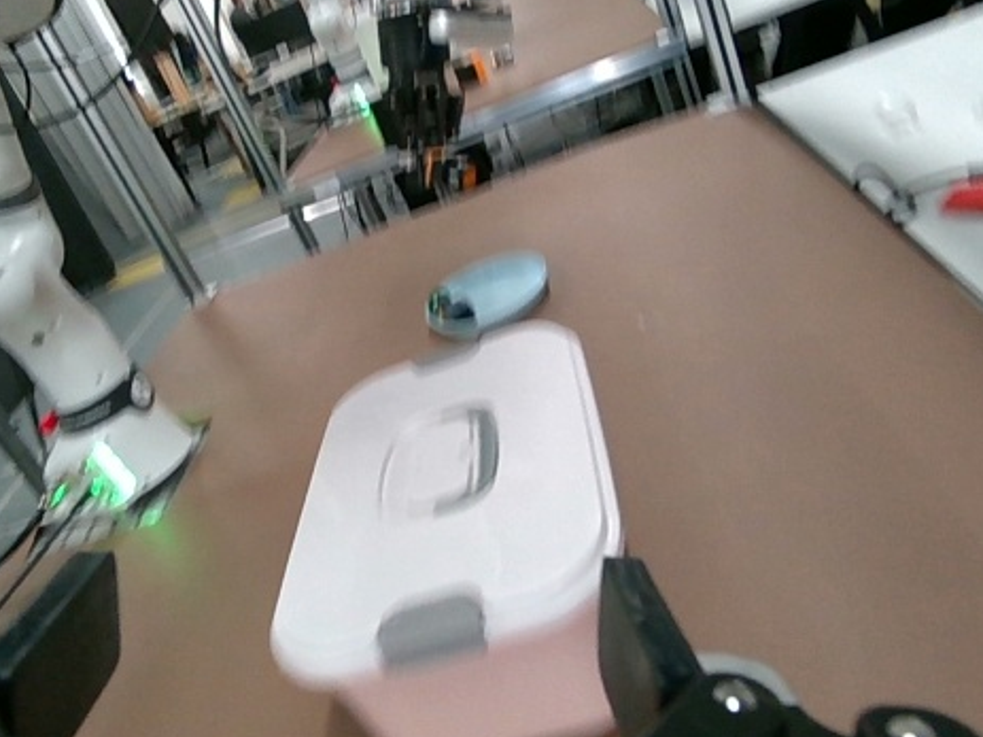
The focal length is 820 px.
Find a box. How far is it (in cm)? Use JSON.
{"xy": [461, 546], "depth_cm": 53.2}
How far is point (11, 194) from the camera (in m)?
0.950
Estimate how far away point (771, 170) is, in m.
1.180
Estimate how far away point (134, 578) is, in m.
0.936
